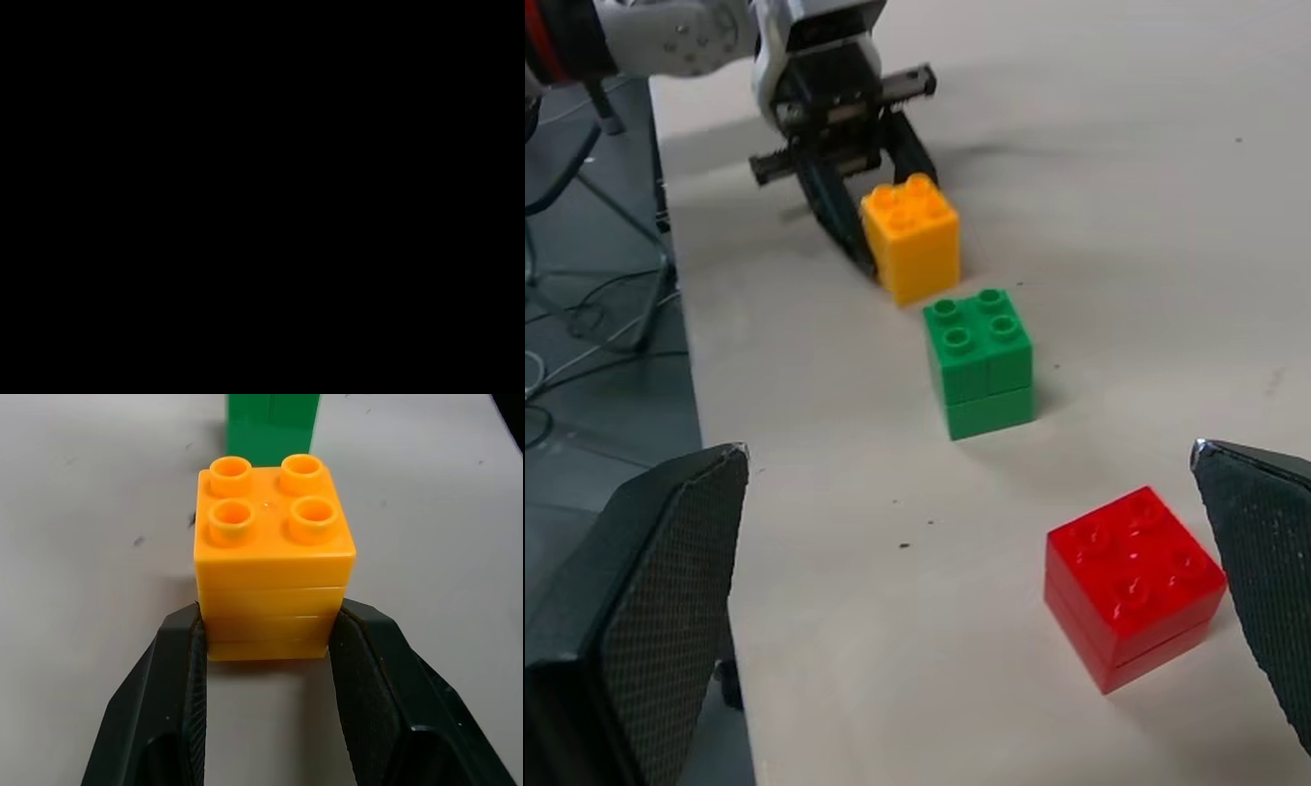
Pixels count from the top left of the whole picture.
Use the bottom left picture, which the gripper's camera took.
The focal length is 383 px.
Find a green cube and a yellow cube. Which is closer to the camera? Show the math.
Green cube: pixel (272, 401), depth: about 12.0 cm
Yellow cube: pixel (272, 554), depth: about 7.7 cm
Compare the depths: 7.7 < 12.0
Answer: yellow cube
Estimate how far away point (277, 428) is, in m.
0.128
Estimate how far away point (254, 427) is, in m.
0.128
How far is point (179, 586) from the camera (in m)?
0.107
